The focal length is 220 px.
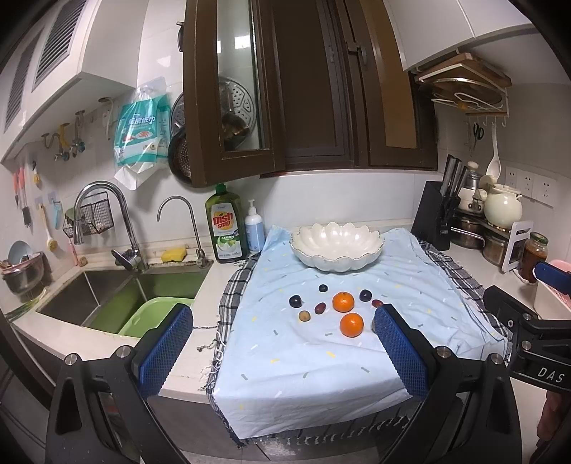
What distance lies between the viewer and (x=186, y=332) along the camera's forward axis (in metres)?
0.097

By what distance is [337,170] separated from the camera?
0.760 metres

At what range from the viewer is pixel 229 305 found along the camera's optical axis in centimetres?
47.7

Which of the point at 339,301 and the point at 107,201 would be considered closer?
the point at 339,301

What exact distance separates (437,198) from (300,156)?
544 mm

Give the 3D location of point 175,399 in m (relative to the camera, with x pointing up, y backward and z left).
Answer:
(-0.287, -0.262, 0.190)

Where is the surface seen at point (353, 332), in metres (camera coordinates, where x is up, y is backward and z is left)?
(-0.178, -0.351, -0.123)

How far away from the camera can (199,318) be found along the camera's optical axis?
0.436 m

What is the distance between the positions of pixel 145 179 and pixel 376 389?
0.848 m

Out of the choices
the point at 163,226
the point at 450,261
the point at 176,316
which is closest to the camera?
the point at 176,316

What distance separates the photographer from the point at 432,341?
29.7 cm

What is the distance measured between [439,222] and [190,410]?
2.780 feet

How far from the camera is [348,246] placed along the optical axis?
0.709 meters

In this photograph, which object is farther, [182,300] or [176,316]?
[182,300]

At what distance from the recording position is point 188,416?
0.273 metres

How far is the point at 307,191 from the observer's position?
74.8 centimetres

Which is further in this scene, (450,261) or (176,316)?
(450,261)

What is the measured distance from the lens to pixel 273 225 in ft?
2.577

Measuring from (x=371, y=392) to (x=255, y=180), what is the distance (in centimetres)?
67.6

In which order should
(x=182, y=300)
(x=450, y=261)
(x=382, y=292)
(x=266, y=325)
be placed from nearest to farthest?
(x=266, y=325), (x=382, y=292), (x=450, y=261), (x=182, y=300)

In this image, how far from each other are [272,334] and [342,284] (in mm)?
230

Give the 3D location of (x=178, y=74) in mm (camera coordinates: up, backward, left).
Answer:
(575, -572, 379)

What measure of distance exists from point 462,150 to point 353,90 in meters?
0.528
